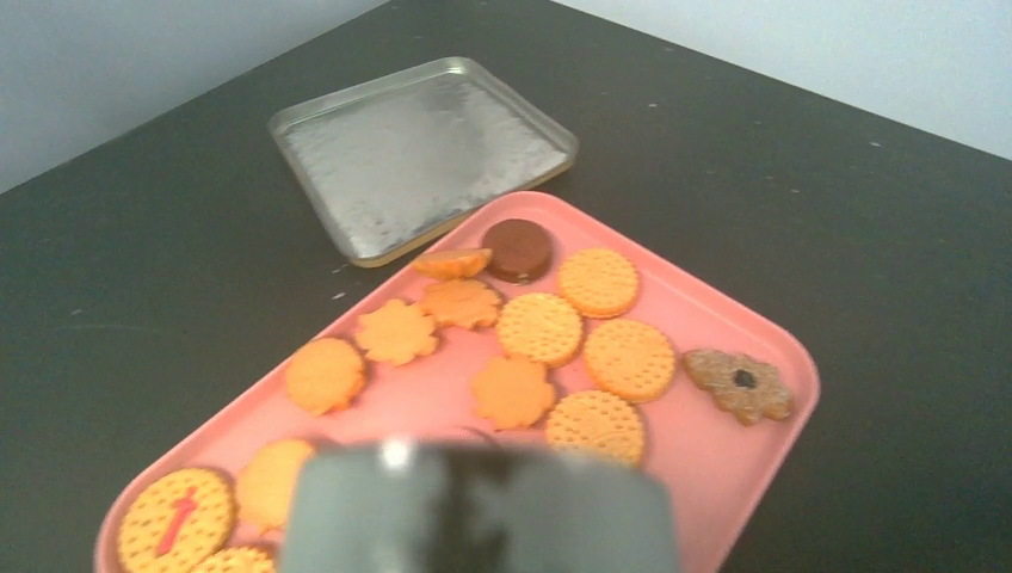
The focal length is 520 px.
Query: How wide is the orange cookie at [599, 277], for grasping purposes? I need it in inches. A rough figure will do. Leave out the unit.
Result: 2
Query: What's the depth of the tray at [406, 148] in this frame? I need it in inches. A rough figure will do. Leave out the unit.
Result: 16
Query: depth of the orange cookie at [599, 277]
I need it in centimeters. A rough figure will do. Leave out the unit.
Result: 30
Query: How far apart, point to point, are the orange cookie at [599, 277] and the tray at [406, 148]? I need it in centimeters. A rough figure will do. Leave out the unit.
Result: 19
